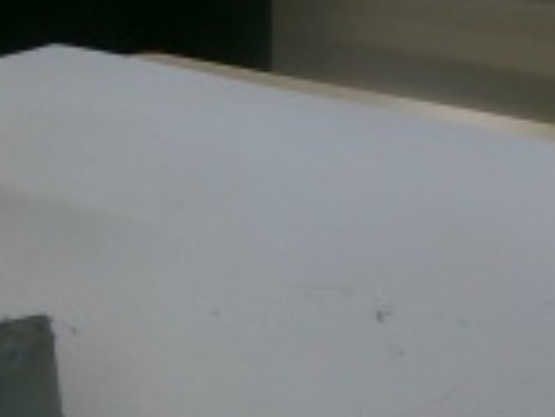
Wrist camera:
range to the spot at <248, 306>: 29.0 centimetres
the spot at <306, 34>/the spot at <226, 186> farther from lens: the spot at <306, 34>
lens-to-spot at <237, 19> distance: 146.0 centimetres
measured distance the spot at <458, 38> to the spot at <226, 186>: 132.8 centimetres
